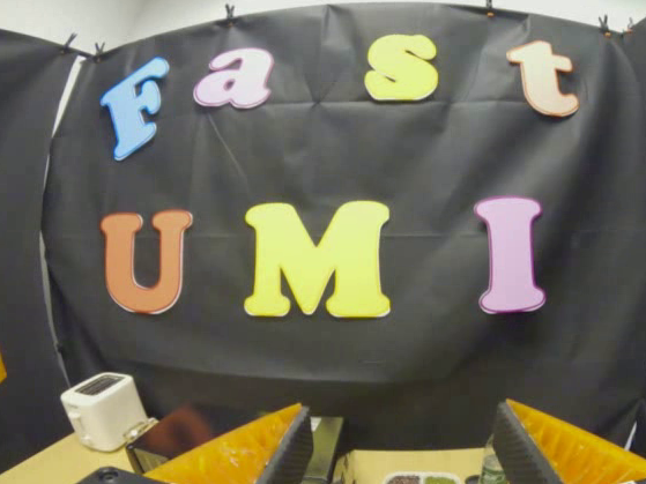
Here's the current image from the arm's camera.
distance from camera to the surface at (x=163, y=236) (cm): 94.1
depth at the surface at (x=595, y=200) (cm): 74.4
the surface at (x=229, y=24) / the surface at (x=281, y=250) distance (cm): 83.7
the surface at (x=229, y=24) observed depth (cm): 97.2
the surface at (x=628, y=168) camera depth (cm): 71.3
